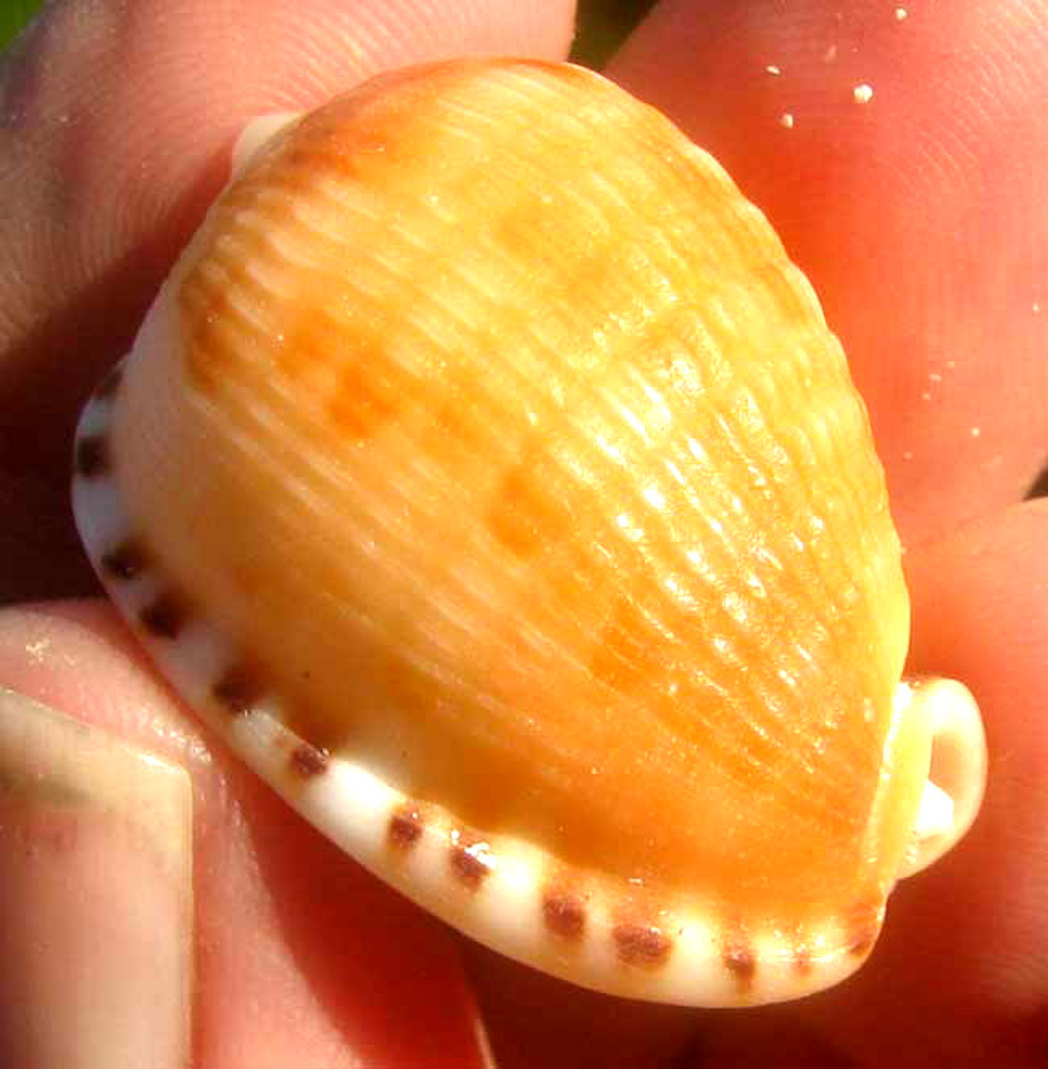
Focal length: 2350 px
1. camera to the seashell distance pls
85 millimetres
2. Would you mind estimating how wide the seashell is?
27 millimetres
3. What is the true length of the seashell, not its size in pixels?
38 millimetres
